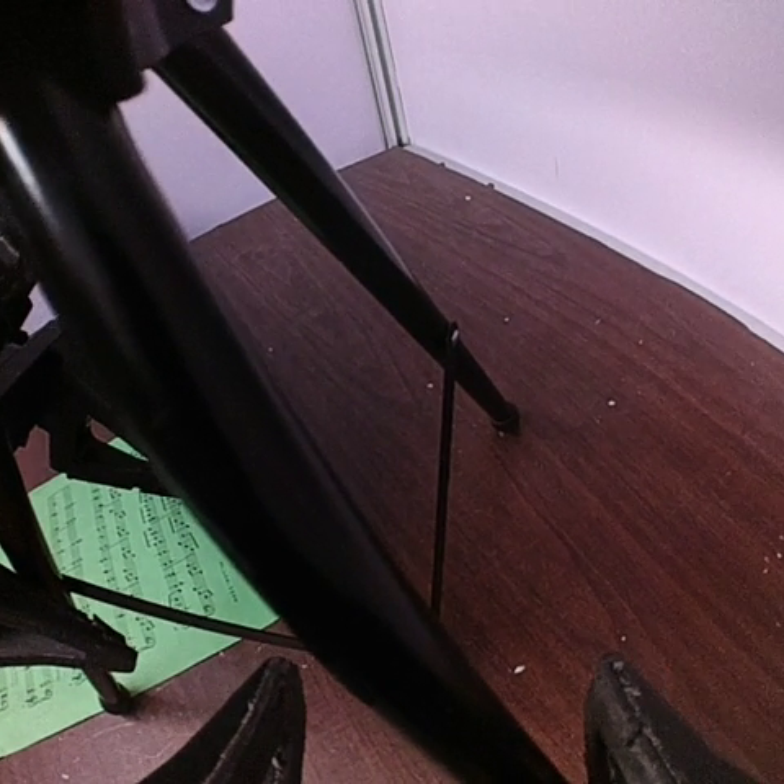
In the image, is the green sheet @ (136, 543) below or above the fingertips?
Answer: above
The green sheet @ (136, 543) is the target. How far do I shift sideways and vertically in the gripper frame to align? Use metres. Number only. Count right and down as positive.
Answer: -0.199, 0.136
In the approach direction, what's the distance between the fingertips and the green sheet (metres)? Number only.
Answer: 0.191
